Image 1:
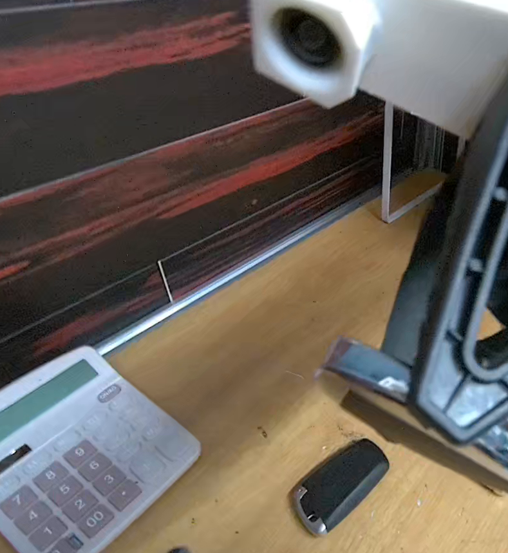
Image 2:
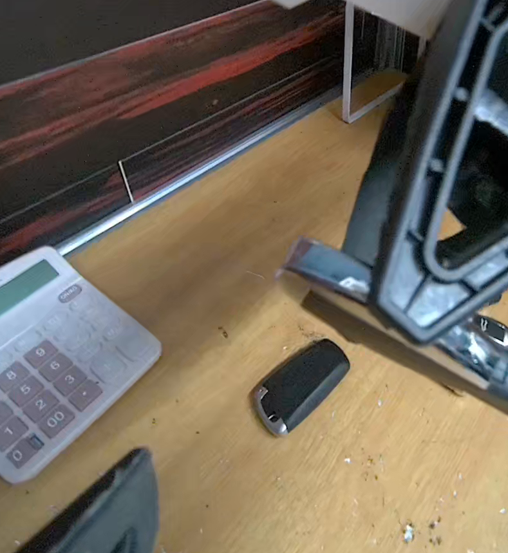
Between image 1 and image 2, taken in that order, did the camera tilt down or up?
down
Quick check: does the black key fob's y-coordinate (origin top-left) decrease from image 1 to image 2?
yes
